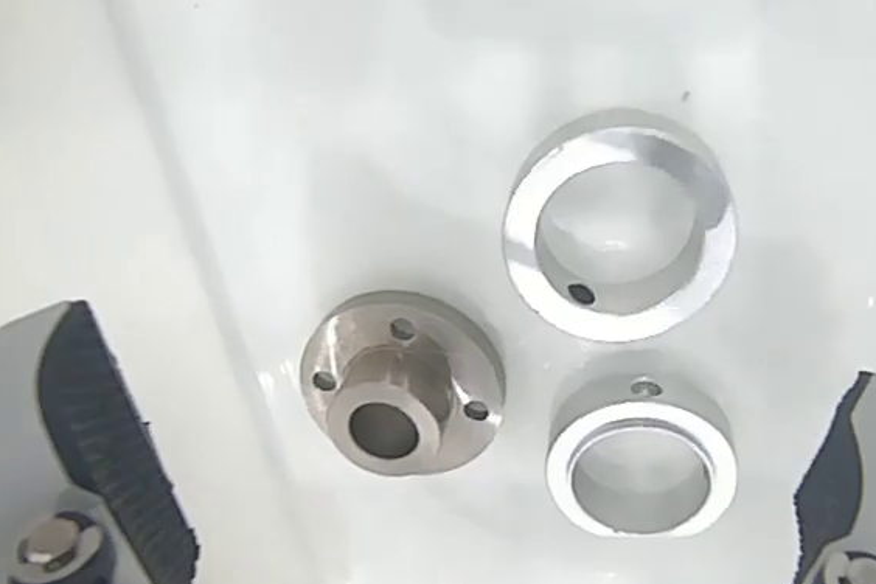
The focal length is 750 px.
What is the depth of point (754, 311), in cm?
17.9
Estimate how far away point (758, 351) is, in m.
0.184
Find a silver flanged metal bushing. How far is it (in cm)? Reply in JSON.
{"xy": [401, 382], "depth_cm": 18.2}
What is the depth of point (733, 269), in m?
0.174
